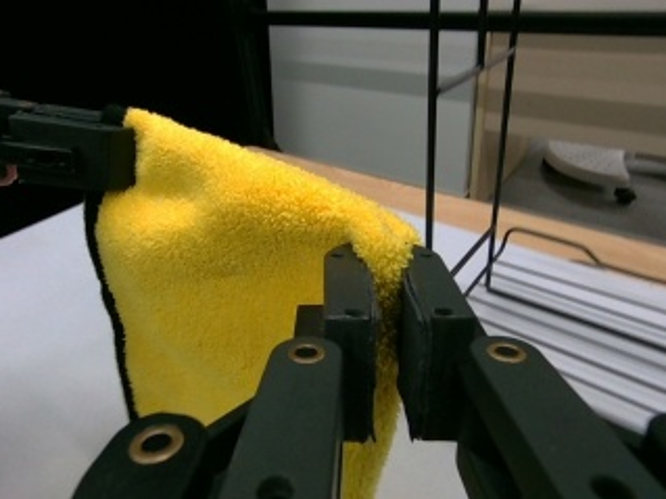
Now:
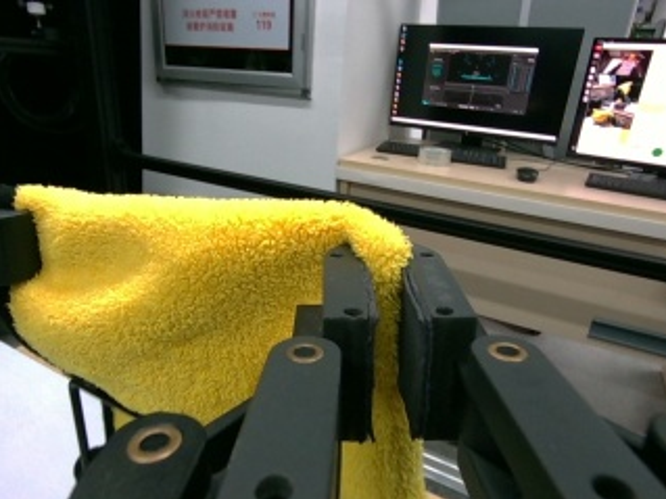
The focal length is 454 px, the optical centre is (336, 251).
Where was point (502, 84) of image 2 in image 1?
out of view
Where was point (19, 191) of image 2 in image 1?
moved
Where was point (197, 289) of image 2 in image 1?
moved
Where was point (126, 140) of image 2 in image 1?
[252, 1]
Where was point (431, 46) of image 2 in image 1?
out of view
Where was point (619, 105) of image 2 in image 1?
out of view
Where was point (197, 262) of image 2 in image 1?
moved
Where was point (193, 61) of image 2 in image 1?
out of view
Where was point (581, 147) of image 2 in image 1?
out of view
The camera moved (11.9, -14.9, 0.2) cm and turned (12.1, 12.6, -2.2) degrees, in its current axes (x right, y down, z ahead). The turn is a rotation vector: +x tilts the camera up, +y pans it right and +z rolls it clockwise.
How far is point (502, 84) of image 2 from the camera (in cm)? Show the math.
Match in image 1: out of view, so can't triangulate
Depth: about 152.8 cm
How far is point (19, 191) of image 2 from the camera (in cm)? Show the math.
Match in image 1: it moved, so can't triangulate
Depth: about 14.9 cm
